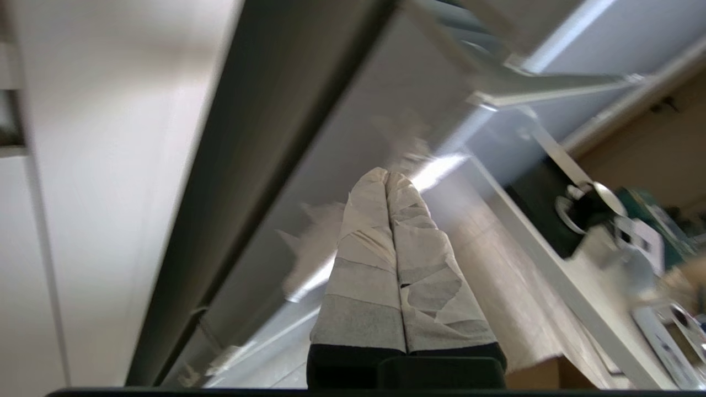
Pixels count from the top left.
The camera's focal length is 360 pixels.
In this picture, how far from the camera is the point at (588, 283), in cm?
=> About 73.8 cm
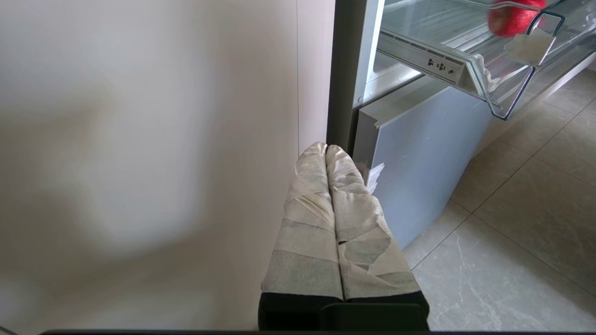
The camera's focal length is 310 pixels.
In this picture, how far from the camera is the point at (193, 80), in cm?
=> About 34.5 cm
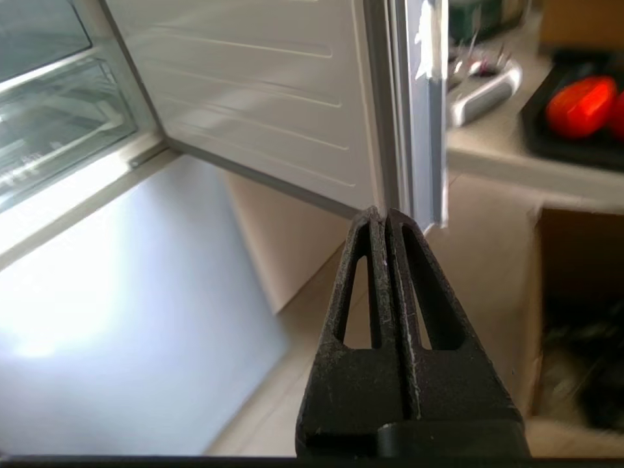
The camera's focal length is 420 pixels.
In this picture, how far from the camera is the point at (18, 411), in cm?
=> About 77.8 cm
